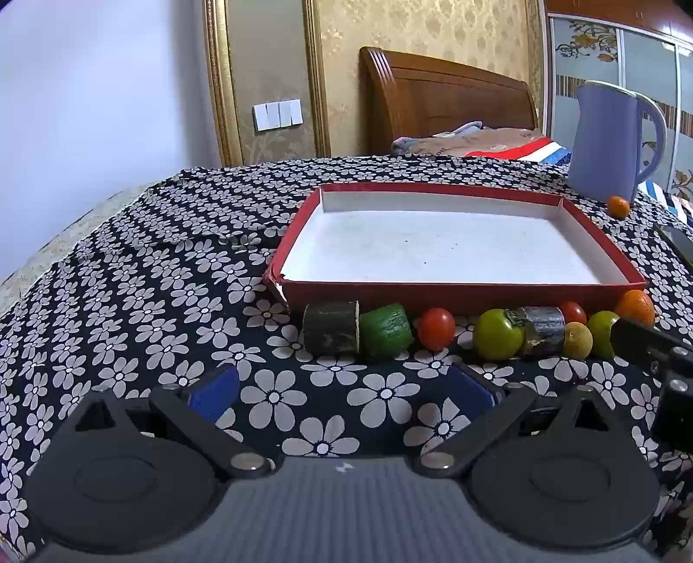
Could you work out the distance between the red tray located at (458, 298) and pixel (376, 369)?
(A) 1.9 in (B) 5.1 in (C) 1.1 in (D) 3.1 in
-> (D)
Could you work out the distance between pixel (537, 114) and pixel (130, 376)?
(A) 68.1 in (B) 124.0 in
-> (B)
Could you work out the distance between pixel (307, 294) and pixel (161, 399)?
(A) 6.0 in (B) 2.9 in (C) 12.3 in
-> (A)
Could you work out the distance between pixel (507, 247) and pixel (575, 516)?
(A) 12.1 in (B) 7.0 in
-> (A)
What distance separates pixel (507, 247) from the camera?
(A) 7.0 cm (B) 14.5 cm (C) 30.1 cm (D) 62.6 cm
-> (C)
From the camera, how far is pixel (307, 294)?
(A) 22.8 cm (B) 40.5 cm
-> (A)
